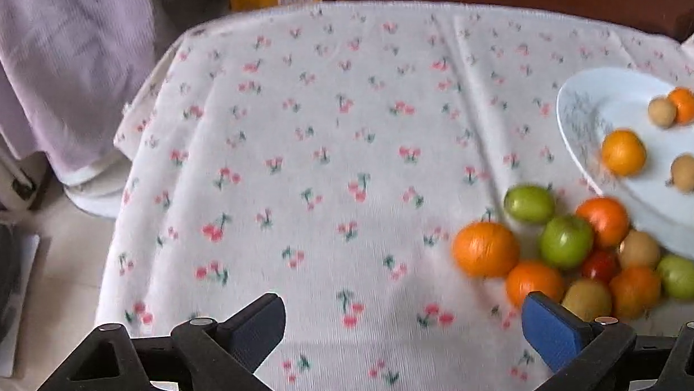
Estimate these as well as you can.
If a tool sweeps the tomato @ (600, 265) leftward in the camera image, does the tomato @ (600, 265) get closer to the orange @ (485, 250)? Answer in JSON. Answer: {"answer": "yes"}
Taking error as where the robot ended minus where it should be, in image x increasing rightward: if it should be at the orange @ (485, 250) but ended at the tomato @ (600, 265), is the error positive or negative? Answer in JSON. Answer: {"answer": "positive"}
